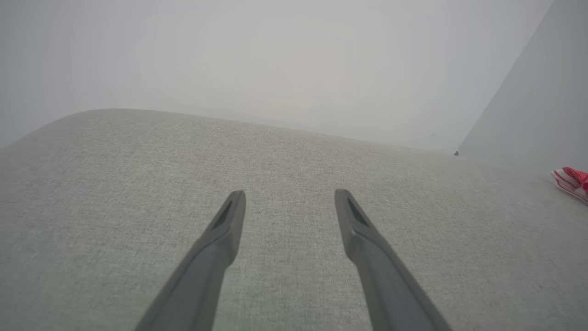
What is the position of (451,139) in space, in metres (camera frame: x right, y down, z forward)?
(0.456, -0.062, 0.642)

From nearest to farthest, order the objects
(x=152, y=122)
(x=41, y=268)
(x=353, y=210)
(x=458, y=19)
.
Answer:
1. (x=353, y=210)
2. (x=41, y=268)
3. (x=152, y=122)
4. (x=458, y=19)

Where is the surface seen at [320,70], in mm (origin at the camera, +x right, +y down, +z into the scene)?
(65, -210, 526)

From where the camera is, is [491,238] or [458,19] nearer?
[491,238]

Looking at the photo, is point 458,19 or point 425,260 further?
point 458,19

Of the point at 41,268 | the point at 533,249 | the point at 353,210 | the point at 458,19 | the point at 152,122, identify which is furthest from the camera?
the point at 458,19

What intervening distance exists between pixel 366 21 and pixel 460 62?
250mm

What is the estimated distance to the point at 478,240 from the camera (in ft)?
0.69

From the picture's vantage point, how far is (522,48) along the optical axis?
494mm

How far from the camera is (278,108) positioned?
58.2 cm

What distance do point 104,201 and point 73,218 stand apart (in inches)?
0.90

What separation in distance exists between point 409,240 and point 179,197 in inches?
8.04

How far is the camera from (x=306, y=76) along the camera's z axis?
534 millimetres

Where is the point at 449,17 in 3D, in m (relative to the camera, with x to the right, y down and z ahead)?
(0.327, -0.300, 0.456)

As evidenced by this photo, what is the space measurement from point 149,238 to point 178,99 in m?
0.49

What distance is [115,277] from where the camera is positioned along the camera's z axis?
0.458 feet

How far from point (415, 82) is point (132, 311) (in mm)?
633

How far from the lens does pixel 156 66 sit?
1.707ft

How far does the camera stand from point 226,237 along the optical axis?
81 millimetres

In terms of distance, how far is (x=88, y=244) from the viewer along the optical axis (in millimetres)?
154

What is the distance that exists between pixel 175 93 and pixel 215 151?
0.39 meters

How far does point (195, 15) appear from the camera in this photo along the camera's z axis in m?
0.46

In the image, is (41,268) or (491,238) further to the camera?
(491,238)
